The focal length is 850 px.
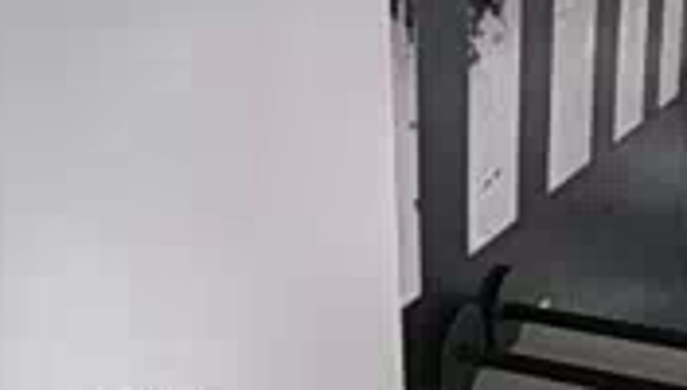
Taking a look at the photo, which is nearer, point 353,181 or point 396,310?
point 353,181

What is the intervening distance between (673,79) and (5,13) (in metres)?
5.170

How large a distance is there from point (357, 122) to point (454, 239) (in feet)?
6.613

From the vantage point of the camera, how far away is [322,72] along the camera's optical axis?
613 mm

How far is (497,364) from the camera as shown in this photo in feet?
8.540

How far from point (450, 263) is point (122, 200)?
86.37 inches

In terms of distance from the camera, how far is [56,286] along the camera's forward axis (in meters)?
0.457

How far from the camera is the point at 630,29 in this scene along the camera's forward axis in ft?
13.274

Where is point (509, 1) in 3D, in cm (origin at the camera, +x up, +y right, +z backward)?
(63.8, 54.8, -273.3)

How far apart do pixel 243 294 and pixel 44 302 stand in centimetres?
14.9

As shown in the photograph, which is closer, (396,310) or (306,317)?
(306,317)

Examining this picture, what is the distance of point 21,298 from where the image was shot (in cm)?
44.2

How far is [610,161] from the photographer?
4045mm

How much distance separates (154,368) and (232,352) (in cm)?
6.7

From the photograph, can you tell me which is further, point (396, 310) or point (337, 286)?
point (396, 310)

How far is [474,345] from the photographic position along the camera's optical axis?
2693 mm

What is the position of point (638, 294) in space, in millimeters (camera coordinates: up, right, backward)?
(-614, 1797, -4956)

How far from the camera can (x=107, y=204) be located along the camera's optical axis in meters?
0.475

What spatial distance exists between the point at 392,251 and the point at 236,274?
19.4cm

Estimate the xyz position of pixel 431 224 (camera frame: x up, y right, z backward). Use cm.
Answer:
(-8.6, 26.4, -248.4)

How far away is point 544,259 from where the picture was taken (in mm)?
3385
